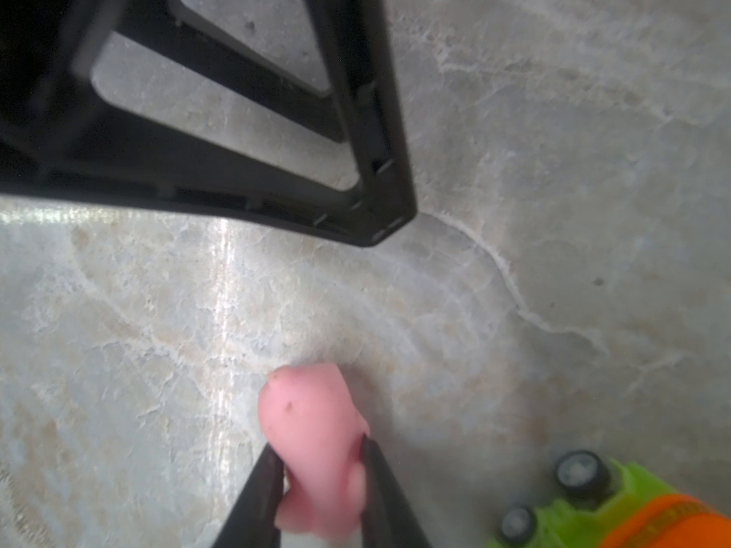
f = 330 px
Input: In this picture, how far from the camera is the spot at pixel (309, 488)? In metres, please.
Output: ~0.082 m.
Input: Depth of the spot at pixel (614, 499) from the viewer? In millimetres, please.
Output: ~92 mm.
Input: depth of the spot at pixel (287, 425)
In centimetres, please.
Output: ~8.3 cm.
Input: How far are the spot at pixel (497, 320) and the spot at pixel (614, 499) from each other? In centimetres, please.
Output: ~4.8 cm.
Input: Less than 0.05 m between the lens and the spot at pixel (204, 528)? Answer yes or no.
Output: No.
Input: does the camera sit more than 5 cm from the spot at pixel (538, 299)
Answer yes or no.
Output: Yes.
